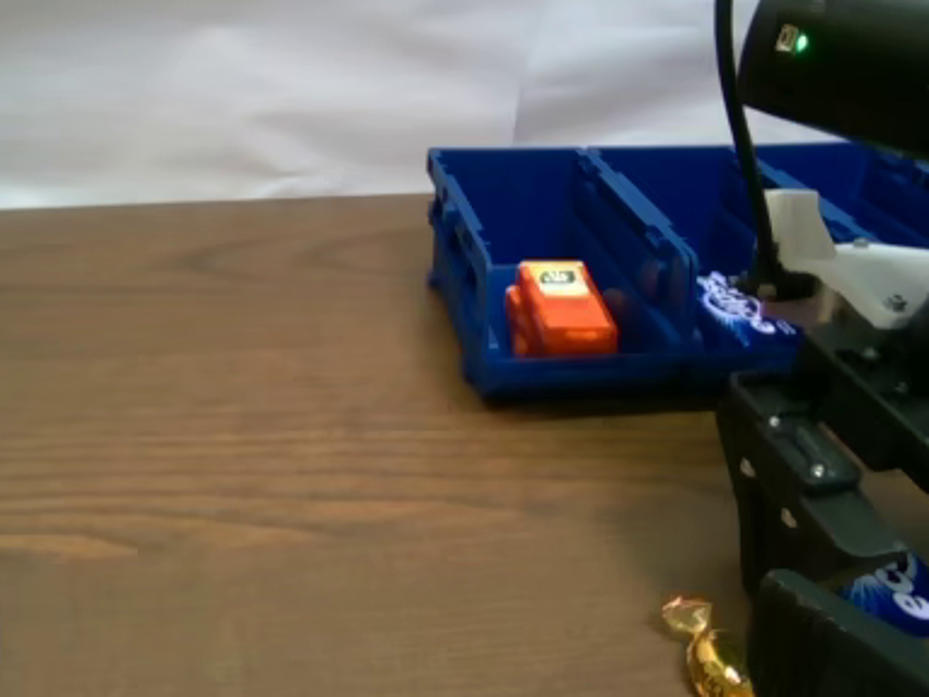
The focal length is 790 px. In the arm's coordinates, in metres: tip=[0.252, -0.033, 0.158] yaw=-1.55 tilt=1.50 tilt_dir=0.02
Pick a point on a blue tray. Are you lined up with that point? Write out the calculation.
Blue tray: pixel (637, 381)
Spot straight below the gripper: below the picture
Gap right in the picture ≈ 0.126 m
Gap up in the picture ≈ 0.259 m
Picture right, in the arm's axes = (cos(yaw), sin(yaw)) = (cos(-1.55), sin(-1.55)) = (0.021, -1.000)
Picture up, in the arm's axes = (-sin(yaw), cos(yaw)) = (1.000, 0.021)
Move = gap right · picture right + gap up · picture up = 0.126 · (0.021, -1.000) + 0.259 · (1.000, 0.021) = (0.262, -0.121) m
New position = tip + move = (0.252, -0.033) + (0.262, -0.121) = (0.514, -0.154) m
Length of the move = √(0.262² + (-0.121)²) = 0.289 m
Lined up (within 0.02 m)? 0.289 ≥ 0.02, so no
